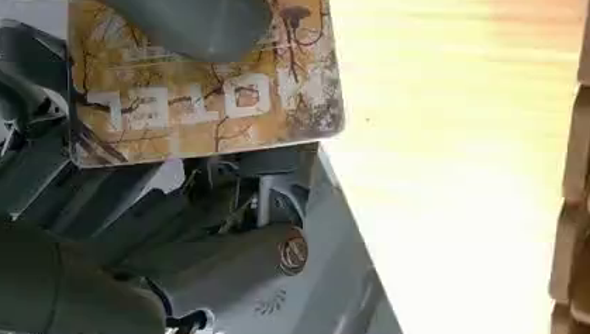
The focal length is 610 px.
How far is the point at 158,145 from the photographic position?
0.385 ft

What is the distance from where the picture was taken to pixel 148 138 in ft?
0.384

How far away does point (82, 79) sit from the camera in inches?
4.56

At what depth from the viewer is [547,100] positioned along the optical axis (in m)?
0.249

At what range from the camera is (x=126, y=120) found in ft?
0.383

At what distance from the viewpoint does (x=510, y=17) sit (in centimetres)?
22.3

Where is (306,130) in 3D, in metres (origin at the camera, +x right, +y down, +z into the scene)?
(0.002, -0.007, 0.119)

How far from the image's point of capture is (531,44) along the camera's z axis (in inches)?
9.02

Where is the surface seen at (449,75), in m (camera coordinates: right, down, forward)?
(0.065, -0.039, 0.259)

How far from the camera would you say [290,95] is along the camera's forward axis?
11.7cm

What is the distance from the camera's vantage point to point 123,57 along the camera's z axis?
0.379 ft

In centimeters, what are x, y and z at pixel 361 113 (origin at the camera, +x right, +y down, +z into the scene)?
(3.2, -2.7, 30.5)
